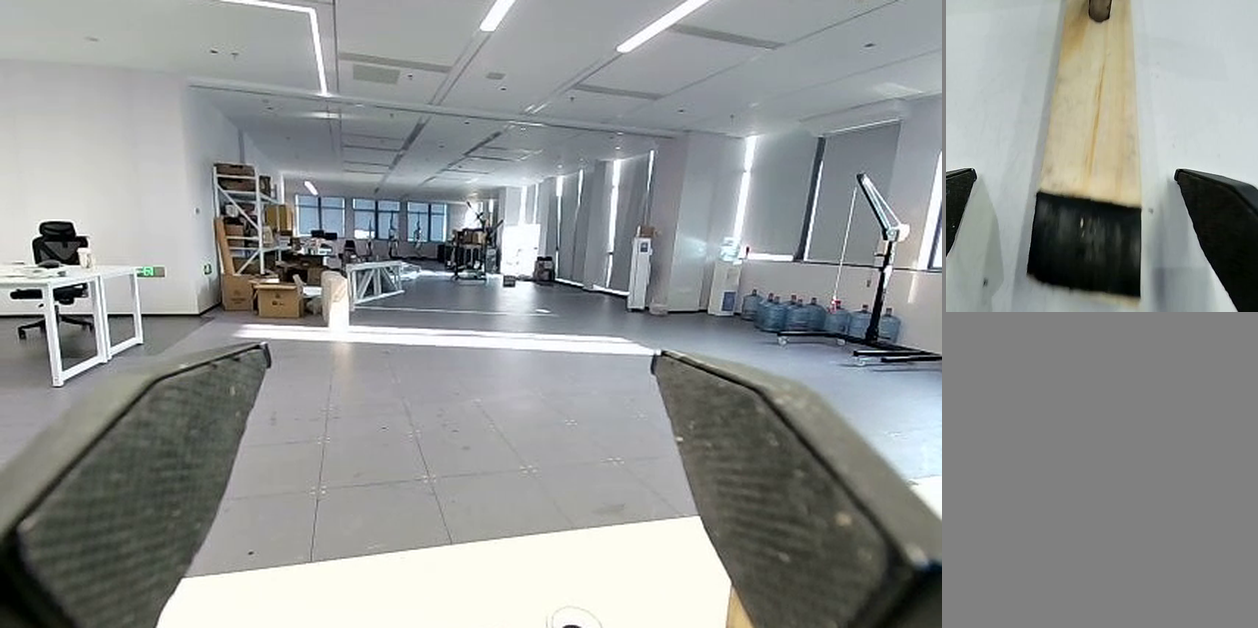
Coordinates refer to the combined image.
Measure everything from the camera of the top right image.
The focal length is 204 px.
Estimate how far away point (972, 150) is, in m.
0.108
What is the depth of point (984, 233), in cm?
9.4
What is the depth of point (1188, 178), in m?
0.083
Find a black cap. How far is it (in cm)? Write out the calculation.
Pixel: (1085, 244)
Opposite edges: (1031, 236), (1141, 251)
Size in the image = √((1141 - 1031)² + (251 - 236)²) = 111 px
Physical size ≈ 4.4 cm
Distance from the camera = focal length · physical size / size in the image = 204 · 4.4 / 111 = 8.1 cm
